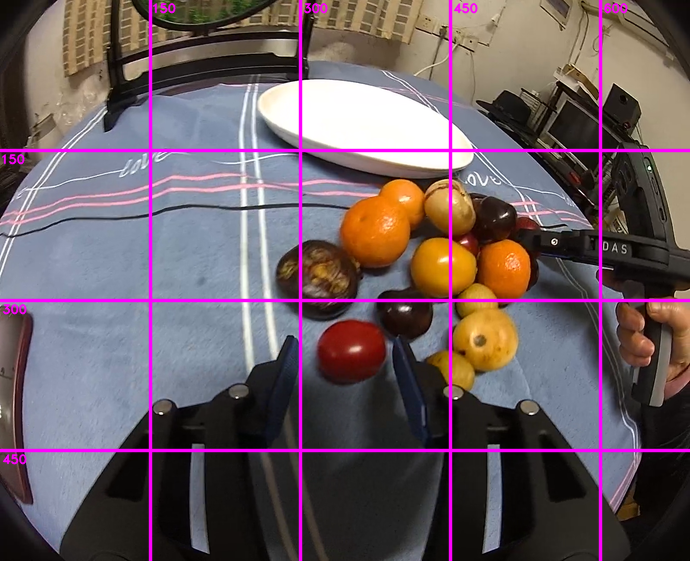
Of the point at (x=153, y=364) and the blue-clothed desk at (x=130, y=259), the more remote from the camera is the blue-clothed desk at (x=130, y=259).
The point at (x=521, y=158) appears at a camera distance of 0.37 metres.
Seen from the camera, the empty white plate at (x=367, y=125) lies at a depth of 0.29 metres.
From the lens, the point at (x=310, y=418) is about 0.11 metres away.
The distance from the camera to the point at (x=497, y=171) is 0.30 metres.
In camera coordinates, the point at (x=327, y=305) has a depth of 0.13 metres.
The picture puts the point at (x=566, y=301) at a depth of 0.19 metres.
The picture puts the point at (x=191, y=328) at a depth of 0.12 metres.
